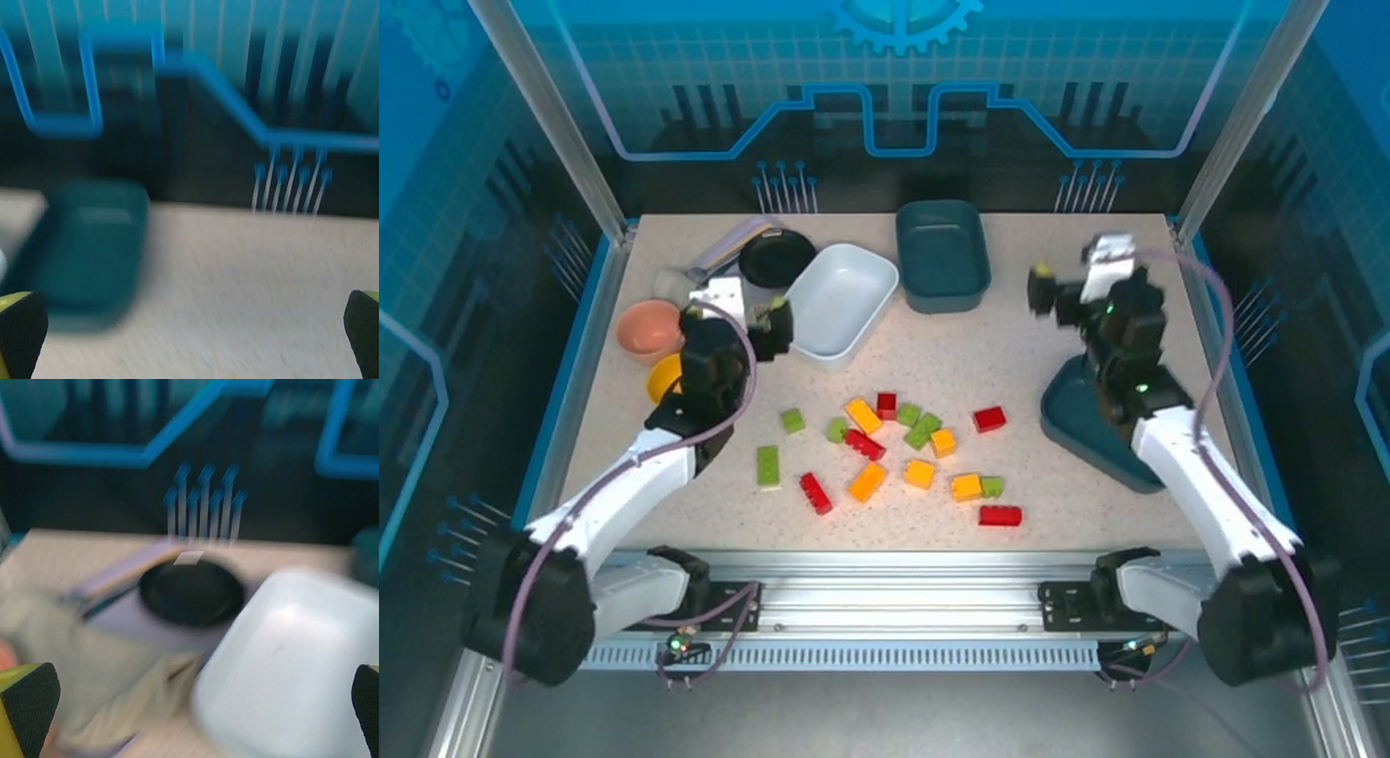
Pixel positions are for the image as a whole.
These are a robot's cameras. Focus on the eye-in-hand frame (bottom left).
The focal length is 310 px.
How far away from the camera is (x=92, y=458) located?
0.481m

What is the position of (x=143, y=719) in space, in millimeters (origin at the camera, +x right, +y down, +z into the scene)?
(-41, 138, 281)

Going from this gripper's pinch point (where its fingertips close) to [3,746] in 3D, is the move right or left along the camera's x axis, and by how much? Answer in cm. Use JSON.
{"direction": "left", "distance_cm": 4.7}

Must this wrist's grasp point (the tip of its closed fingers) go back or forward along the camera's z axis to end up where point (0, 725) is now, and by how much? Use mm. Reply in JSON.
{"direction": "back", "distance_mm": 24}

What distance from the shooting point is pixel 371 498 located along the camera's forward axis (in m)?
0.482

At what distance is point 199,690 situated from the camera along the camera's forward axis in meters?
0.308

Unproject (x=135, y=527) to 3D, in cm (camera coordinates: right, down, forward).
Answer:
(-9.6, -7.2, 55.2)

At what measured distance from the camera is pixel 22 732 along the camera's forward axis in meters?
0.078

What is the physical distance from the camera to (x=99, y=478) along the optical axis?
50.1 centimetres

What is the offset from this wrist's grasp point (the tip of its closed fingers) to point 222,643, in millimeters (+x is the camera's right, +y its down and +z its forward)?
(29, 42, 216)

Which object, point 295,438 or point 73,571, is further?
point 73,571

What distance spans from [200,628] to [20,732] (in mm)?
310

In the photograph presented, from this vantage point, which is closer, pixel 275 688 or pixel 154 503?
pixel 275 688

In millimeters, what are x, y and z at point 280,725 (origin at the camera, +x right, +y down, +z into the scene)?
(91, 157, 302)

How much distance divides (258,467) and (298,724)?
0.353m

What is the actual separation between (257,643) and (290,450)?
28.5 centimetres

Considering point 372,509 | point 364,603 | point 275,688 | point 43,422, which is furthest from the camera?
point 372,509

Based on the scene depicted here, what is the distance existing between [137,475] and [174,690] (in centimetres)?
33.9

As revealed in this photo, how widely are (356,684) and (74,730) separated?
0.264m

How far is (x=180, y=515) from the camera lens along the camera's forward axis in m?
0.529

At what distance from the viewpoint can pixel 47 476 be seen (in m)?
0.506

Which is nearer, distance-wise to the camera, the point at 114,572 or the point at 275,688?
the point at 275,688

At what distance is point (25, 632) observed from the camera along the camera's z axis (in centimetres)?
33.9

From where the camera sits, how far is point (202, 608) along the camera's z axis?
0.404 m

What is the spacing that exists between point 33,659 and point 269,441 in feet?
1.357

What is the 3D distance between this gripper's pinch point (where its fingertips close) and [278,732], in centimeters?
25.4

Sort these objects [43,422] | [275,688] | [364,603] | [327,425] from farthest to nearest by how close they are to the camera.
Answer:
[43,422] → [327,425] → [364,603] → [275,688]
